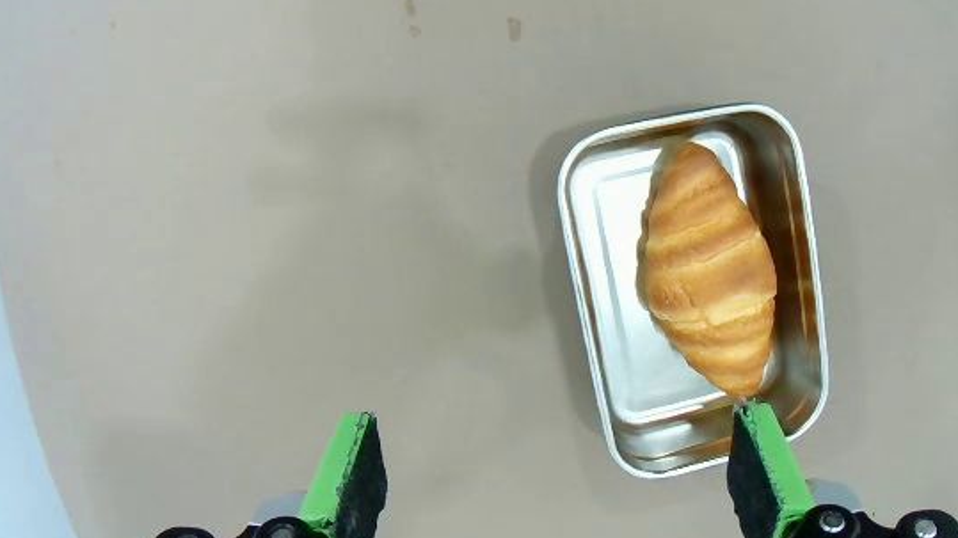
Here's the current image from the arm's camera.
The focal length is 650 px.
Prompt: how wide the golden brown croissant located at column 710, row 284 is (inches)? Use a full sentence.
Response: The true width of the golden brown croissant located at column 710, row 284 is 2.7 inches.

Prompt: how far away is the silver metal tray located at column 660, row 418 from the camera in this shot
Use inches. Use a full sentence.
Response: The estimated depth of the silver metal tray located at column 660, row 418 from the camera is 14.8 inches.

